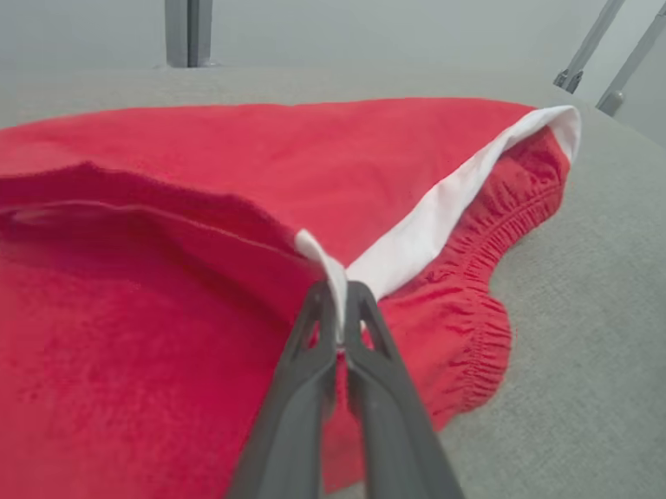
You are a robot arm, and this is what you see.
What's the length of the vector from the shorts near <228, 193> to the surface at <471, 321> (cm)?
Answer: Looks like 9.3 cm.
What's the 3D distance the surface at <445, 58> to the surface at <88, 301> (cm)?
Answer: roughly 89.4 cm
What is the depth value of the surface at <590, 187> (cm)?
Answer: It's about 34.3 cm away.
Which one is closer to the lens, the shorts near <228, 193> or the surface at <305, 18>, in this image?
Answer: The shorts near <228, 193>, I think.
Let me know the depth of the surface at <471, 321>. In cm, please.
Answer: Depth: 14.8 cm.
